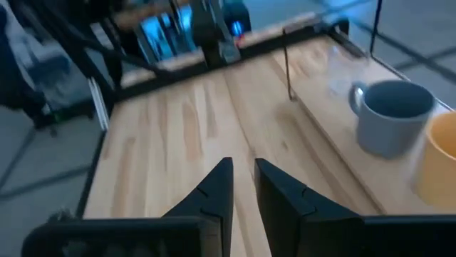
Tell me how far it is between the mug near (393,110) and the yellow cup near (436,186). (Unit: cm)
Approx. 14.2 cm
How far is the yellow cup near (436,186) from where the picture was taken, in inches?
Approx. 10.4 in
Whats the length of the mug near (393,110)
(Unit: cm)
Approx. 11.4 cm
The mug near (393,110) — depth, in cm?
Approx. 36.7 cm
